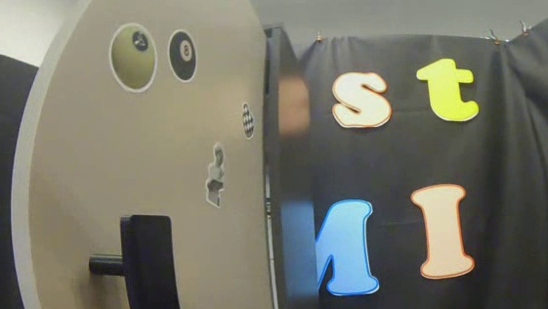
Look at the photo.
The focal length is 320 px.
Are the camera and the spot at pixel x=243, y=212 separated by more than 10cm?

Yes.

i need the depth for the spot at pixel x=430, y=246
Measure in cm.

75

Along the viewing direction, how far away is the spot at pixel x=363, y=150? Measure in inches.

36

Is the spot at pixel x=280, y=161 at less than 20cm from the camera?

No.

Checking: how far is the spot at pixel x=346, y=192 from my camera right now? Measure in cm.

89

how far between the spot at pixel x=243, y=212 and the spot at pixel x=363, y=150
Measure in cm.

65

